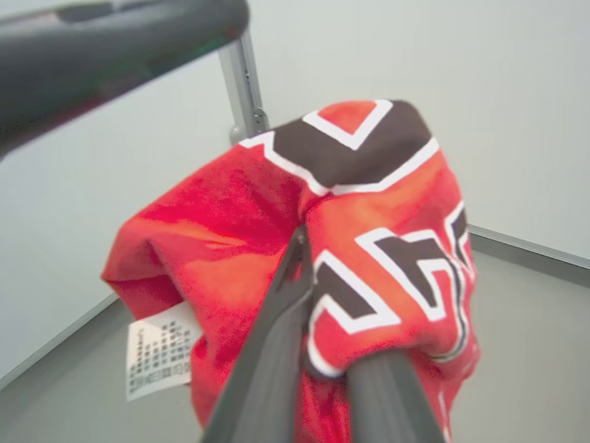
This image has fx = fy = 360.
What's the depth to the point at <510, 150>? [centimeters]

58.8 cm

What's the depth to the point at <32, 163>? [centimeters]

50.3 cm

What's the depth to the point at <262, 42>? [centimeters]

77.9 cm

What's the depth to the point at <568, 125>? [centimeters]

51.1 cm

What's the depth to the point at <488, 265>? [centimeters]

73.1 cm

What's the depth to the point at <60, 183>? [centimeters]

53.9 cm

